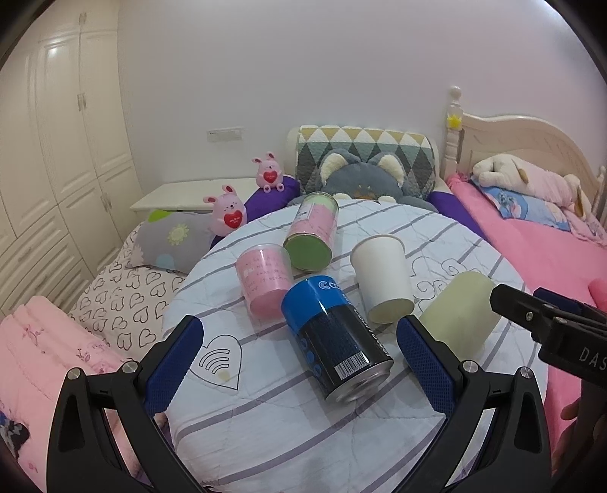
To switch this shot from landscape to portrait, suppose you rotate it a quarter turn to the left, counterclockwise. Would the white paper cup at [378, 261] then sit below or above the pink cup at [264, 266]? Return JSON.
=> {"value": "above"}
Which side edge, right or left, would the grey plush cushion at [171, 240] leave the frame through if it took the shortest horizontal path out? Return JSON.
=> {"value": "left"}
